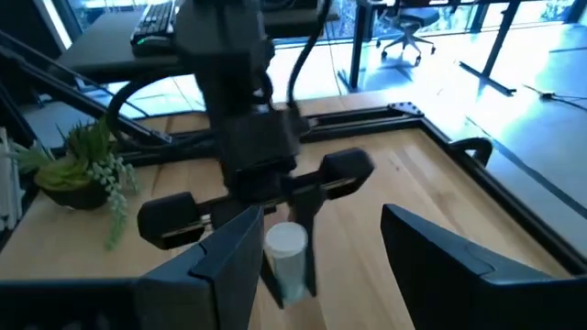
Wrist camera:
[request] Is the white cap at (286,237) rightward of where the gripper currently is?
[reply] No.
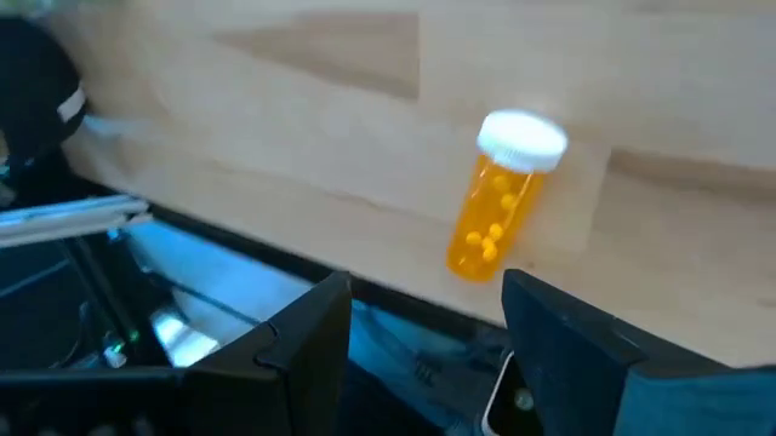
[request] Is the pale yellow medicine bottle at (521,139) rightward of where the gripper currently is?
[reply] Yes.
